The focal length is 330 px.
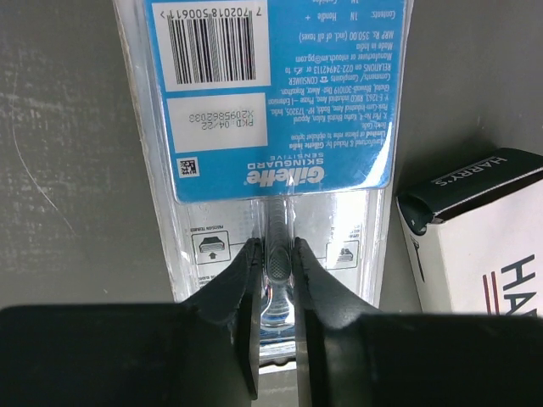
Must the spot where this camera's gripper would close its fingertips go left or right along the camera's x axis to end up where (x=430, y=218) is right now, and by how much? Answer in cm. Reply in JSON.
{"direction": "right", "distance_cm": 6.2}

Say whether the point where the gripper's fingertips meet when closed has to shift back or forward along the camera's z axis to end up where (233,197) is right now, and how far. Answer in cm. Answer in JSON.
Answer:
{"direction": "back", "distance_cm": 2.8}

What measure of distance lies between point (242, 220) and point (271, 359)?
0.09 metres

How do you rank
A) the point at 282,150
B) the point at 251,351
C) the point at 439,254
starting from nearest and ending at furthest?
the point at 251,351
the point at 282,150
the point at 439,254

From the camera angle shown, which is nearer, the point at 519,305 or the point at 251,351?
the point at 251,351

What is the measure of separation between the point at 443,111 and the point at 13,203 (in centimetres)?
18.0

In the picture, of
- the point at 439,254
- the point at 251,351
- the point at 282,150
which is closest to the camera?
the point at 251,351

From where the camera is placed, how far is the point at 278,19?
100mm

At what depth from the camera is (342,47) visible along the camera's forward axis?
10.5 centimetres

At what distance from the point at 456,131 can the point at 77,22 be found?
155mm

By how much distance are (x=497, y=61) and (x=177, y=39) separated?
131 mm

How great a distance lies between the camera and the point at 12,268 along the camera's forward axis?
0.14 m

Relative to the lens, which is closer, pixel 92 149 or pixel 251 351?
pixel 251 351

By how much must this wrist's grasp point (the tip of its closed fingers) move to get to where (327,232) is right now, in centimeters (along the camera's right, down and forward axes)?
(2.3, -0.6, 0.5)

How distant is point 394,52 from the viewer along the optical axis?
0.11m

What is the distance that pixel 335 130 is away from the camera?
115 mm

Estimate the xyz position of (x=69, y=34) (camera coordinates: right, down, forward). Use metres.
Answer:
(-0.068, -0.056, 0.108)

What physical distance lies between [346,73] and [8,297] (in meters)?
0.17

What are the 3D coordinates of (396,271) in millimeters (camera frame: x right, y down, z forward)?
(65, 36, 177)

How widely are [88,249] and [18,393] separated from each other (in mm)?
124

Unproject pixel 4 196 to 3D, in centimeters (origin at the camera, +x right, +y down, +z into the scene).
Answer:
(-10.3, -0.3, 12.5)

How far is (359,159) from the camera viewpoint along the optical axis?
0.12 meters

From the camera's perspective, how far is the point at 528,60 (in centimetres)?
14.2

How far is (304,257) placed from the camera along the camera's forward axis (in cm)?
11.7

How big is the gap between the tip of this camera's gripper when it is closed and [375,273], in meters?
0.06

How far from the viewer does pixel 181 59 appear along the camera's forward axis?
10.2 centimetres
